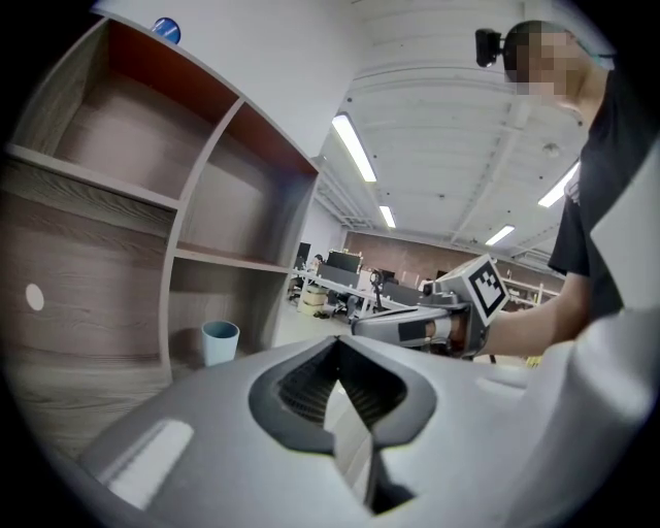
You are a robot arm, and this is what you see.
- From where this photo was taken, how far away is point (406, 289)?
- Roughly 2.03 meters
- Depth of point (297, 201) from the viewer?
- Roughly 0.40 meters
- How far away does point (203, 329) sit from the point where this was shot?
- Roughly 0.25 meters
